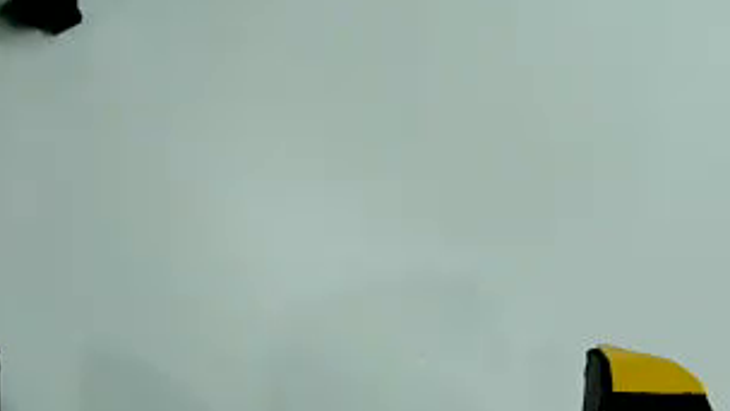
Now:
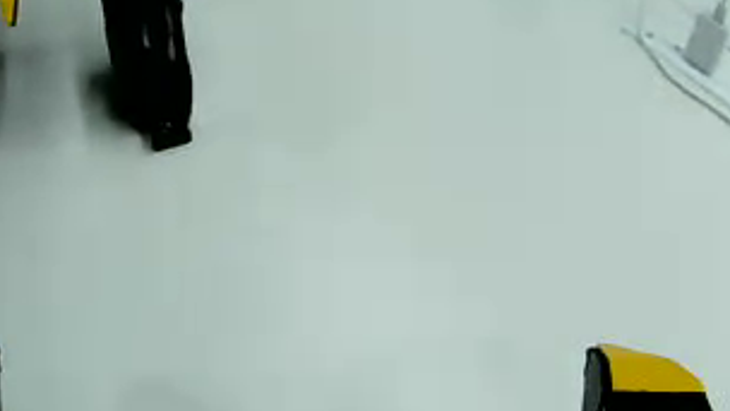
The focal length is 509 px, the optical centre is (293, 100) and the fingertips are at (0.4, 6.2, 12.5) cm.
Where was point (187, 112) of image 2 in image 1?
[75, 1]
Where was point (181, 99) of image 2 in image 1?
out of view
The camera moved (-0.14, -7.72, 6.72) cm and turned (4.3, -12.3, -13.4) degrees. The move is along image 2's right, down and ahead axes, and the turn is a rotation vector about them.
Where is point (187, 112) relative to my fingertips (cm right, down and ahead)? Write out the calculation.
In image 1: (75, 1)
Lens distortion: too large to triangulate
Estimated depth ~ 29.4 cm
Right of the camera = (x - centre x) * depth / focal length = (187 - 293) * 29.4 / 509 = -6.1 cm
Down from the camera = (y - centre y) * depth / focal length = (112 - 100) * 29.4 / 509 = 0.7 cm
From the fingertips = (right, down, depth) - fingertips = (-6.1, 0.7, 29.4) - (0.4, 6.2, 12.5) = (-6.5, -5.5, 16.9) cm
Between the fingers? no
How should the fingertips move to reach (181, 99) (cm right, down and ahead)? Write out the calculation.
In image 1: out of view, so can't triangulate
Estimated depth ~ 29.2 cm
Right of the camera = (x - centre x) * depth / focal length = (181 - 293) * 29.2 / 509 = -6.4 cm
Down from the camera = (y - centre y) * depth / focal length = (99 - 100) * 29.2 / 509 = -0.1 cm
From the fingertips = (right, down, depth) - fingertips = (-6.4, -0.1, 29.2) - (0.4, 6.2, 12.5) = (-6.8, -6.3, 16.7) cm
Between the fingers? no
